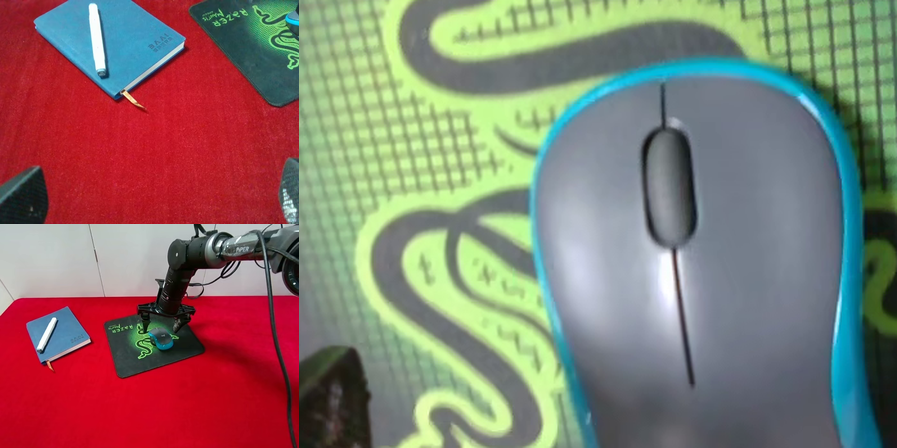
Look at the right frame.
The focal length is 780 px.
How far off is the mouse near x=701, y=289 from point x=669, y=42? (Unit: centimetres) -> My estimate is 4.8 cm.
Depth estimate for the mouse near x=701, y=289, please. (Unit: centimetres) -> That's 12.8 cm.
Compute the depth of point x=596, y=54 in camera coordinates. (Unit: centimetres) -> I'd estimate 14.7 cm.
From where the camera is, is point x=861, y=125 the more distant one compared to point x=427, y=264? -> No.
